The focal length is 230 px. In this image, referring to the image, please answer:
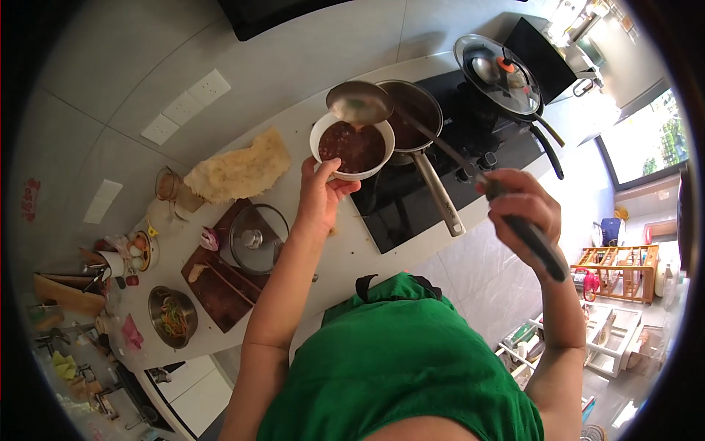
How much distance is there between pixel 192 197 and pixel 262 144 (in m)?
0.289

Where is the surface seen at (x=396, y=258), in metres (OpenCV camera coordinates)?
(0.118, 0.100, 0.583)

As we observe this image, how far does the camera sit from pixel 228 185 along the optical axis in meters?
0.500

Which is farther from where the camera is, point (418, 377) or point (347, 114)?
point (347, 114)

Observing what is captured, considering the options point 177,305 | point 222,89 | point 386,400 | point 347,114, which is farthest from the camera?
point 177,305

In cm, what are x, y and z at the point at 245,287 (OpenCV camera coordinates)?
(-30.4, 19.3, 57.7)

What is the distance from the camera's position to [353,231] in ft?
1.945

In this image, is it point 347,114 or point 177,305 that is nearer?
point 347,114

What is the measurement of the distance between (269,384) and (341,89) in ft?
1.262

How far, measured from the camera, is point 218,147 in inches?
24.26

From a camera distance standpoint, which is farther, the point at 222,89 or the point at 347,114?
the point at 222,89

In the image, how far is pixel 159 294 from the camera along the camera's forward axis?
1.747 ft

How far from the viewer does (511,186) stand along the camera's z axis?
17.4 cm

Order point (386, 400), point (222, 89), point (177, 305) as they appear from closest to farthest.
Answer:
point (386, 400), point (222, 89), point (177, 305)

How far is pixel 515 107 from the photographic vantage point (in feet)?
1.628

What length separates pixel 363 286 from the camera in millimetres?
424

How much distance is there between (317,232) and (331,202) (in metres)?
0.072

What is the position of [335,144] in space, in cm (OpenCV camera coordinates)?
(-2.8, -13.4, 38.6)

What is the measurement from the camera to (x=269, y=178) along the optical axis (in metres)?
0.560

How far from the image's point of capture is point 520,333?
4.005 feet

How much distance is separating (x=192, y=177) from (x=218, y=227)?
0.557 feet

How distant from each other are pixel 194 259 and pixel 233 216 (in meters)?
0.203

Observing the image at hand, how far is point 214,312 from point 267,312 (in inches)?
17.20
